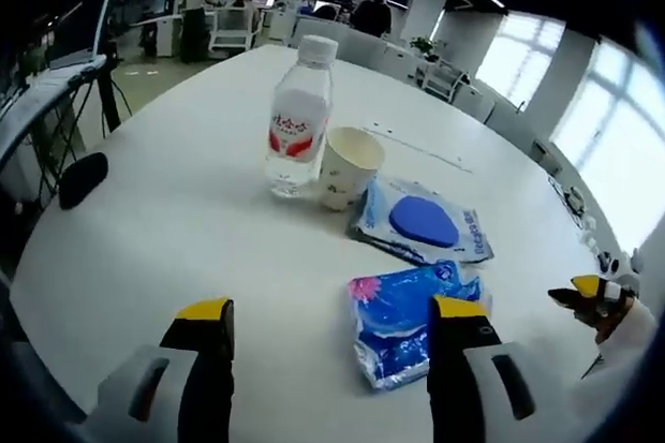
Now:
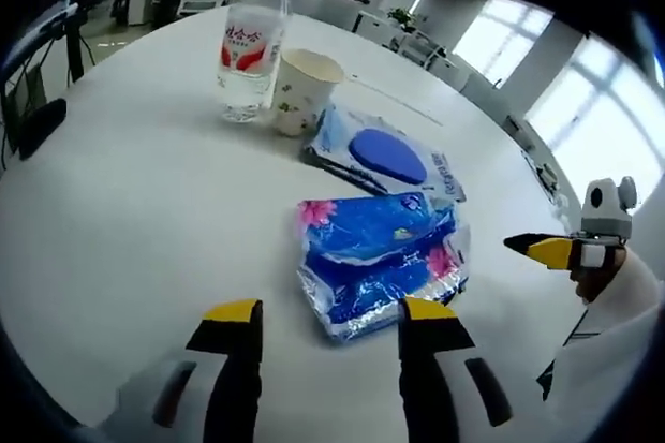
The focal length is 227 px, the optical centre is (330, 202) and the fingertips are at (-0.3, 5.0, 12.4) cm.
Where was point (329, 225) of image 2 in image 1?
[375, 300]
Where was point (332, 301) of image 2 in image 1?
[377, 362]
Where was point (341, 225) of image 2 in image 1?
[385, 299]
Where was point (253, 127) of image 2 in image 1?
[302, 202]
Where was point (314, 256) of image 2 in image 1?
[367, 334]
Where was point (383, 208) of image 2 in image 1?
[420, 280]
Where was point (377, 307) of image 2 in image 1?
[413, 364]
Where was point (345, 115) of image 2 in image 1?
[385, 185]
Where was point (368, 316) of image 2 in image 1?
[405, 371]
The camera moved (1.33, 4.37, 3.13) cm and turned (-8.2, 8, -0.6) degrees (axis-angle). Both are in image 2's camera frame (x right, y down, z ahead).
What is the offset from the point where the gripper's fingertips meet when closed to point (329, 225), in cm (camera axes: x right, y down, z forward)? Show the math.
Same point in image 1: (375, 300)
Lens distortion: too large to triangulate
Depth by eye ≈ 17.1 cm
Right of the camera = (x − centre x) × depth / focal length = (329 − 330) × 17.1 / 227 = -0.1 cm
Down from the camera = (y − centre y) × depth / focal length = (225 − 202) × 17.1 / 227 = 1.7 cm
Offset = (right, down, depth) − fingertips = (-0.1, 1.7, 17.1) − (-0.3, 5.0, 12.4) = (0.2, -3.3, 4.7) cm
Between the fingers? no
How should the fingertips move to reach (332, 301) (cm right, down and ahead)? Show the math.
Same point in image 1: (377, 362)
Lens distortion: too large to triangulate
Depth by eye ≈ 12.9 cm
Right of the camera ≈ 0.1 cm
Down from the camera ≈ 6.0 cm
Offset = (right, down, depth) − fingertips = (0.1, 6.0, 12.9) − (-0.3, 5.0, 12.4) = (0.4, 1.0, 0.5) cm
Between the fingers? yes
